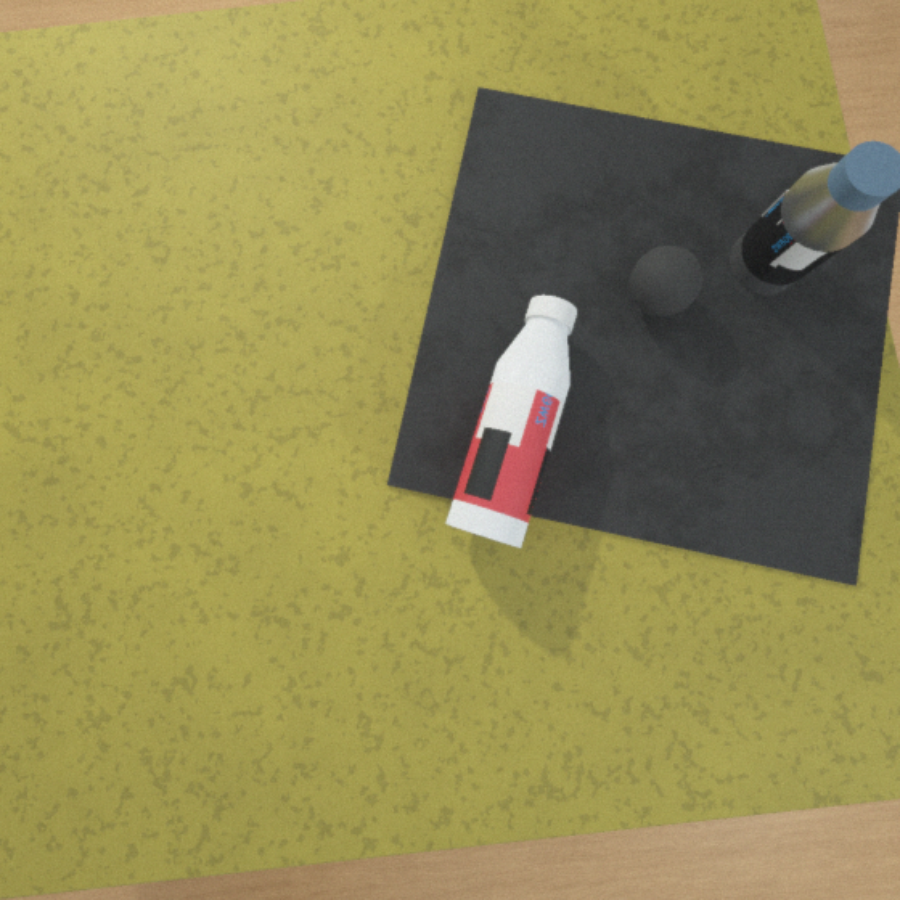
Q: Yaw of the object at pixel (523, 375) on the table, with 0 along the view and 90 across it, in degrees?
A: 22
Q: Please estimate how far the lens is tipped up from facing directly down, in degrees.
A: 7
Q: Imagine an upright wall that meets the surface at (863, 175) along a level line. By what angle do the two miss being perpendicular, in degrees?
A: 0
